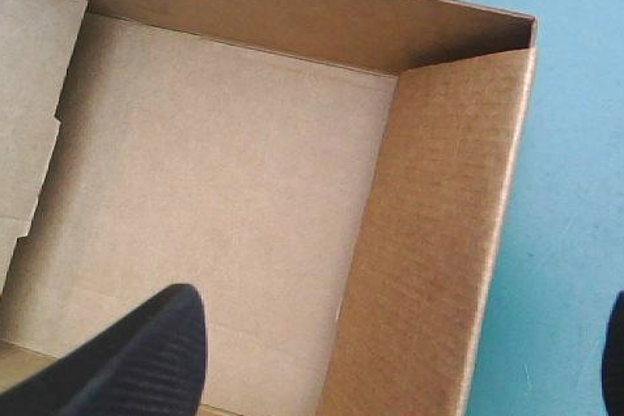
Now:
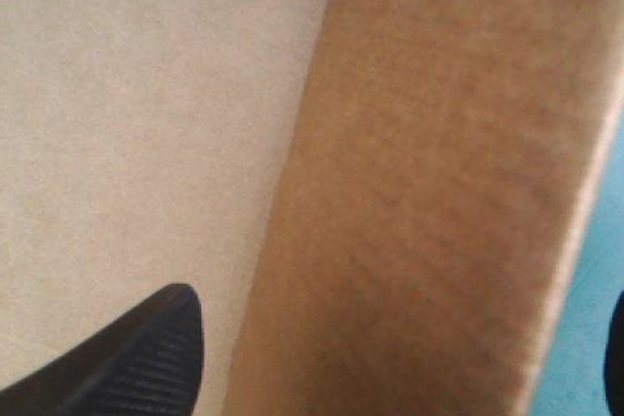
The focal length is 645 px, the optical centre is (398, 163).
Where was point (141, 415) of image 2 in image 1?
on the gripper
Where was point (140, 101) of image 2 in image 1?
[283, 170]
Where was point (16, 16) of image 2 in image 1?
[213, 125]
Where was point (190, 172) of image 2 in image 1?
[311, 210]
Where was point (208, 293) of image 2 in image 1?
[321, 284]
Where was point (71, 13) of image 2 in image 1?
[245, 123]
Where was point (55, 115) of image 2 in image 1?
[232, 181]
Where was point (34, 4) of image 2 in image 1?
[224, 119]
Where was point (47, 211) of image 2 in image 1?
[224, 238]
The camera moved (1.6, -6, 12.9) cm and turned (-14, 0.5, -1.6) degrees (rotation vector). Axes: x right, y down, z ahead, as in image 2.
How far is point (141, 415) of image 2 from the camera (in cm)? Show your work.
Match in image 1: it moves with the camera, so can't triangulate
Depth by eye: about 9.7 cm
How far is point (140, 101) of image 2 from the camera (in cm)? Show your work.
Match in image 1: (283, 170)
Lens distortion: small
Without the rotation = (283, 170) rotated by (14, -0.5, 1.6) degrees = (276, 6)
Disparity in x = 276 - 140 = 136 px
Pixels from centre = 276 - 398 = -122 px
Depth = (focal length * move right - pixels from centre * move ahead) / disparity = (645 * 1.6 - (-122) * 12.9) / 136 = (1032 - (-1573.8)) / 136 = 2605.8 / 136 = 19.2 cm
